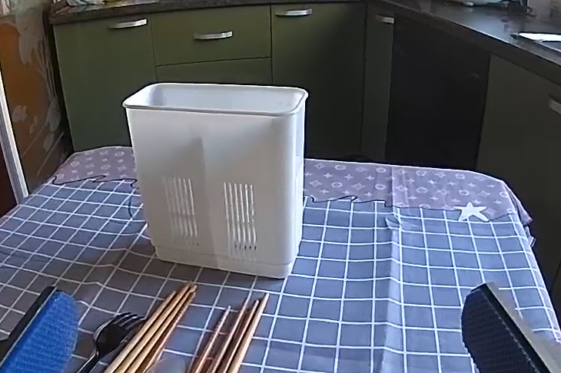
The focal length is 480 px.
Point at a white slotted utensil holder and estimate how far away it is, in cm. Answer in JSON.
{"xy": [218, 179], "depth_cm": 37.8}
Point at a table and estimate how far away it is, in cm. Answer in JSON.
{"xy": [422, 348], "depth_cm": 32.8}
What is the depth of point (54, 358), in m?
0.094
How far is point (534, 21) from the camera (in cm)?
126.5
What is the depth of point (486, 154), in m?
1.128
